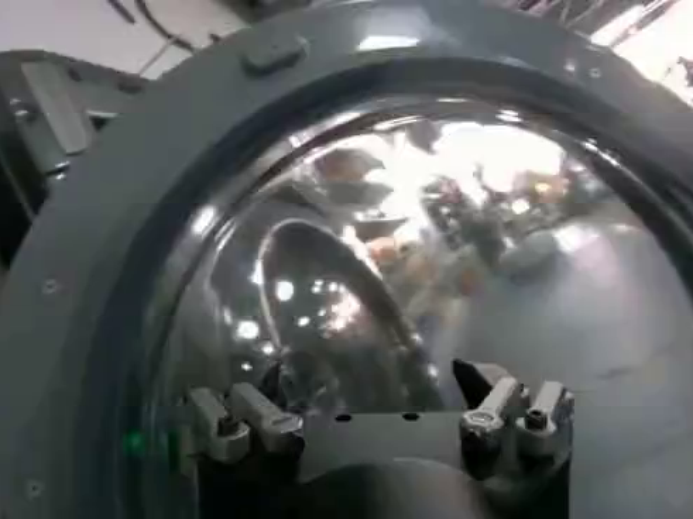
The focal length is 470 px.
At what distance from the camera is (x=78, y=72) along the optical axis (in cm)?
50.5

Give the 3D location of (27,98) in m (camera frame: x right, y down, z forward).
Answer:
(-0.305, -0.154, 0.446)

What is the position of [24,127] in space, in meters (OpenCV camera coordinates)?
(-0.301, -0.123, 0.436)

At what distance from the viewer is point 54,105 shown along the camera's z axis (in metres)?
0.46

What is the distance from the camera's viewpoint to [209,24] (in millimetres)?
3356

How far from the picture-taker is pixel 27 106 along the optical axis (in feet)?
1.45

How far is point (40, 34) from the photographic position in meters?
1.79

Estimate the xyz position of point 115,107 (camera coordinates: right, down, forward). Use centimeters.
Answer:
(-25.9, -17.0, 52.2)

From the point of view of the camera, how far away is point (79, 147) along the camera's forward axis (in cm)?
45.7

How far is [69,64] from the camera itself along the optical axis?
1.646ft

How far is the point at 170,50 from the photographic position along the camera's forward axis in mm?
2603

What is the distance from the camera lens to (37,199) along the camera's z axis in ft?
1.40
